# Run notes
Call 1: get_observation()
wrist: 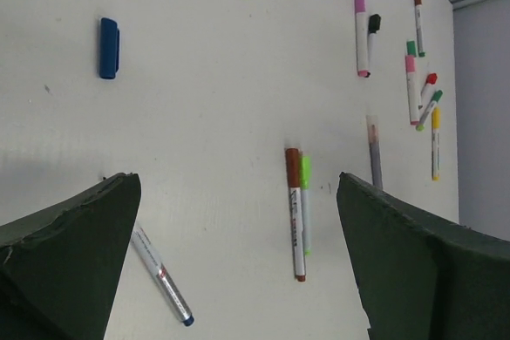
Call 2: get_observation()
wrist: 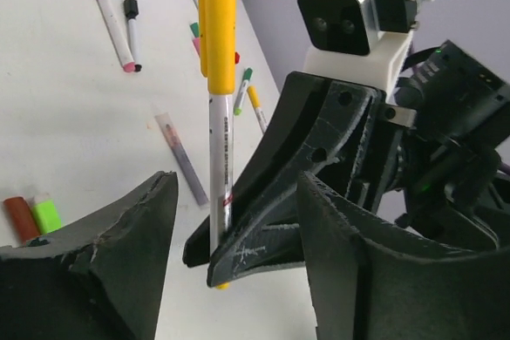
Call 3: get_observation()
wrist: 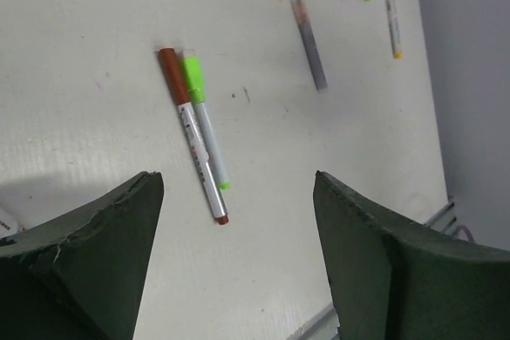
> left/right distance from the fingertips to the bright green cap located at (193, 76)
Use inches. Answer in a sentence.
Seen from the wrist camera, the bright green cap located at (193, 76) is offset from the fingertips by 1.3in left.
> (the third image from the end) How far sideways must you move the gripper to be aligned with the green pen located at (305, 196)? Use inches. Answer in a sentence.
Seen from the wrist camera, the green pen located at (305, 196) is offset from the fingertips by 2.9in right.
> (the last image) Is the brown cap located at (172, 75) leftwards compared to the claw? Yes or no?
yes
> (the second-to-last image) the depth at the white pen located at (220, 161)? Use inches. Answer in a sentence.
Relative to the camera, the white pen located at (220, 161) sits at a depth of 5.7in.
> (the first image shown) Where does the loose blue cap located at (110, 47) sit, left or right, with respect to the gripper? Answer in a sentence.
To line up with the loose blue cap located at (110, 47), the gripper must shift left.
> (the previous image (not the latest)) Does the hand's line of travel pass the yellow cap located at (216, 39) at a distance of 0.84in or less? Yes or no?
no
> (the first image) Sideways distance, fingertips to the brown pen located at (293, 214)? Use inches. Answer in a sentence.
Taken left-right from the claw, the brown pen located at (293, 214) is located 2.3in right.
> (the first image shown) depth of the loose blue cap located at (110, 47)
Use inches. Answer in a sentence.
The loose blue cap located at (110, 47) sits 9.4in from the camera.
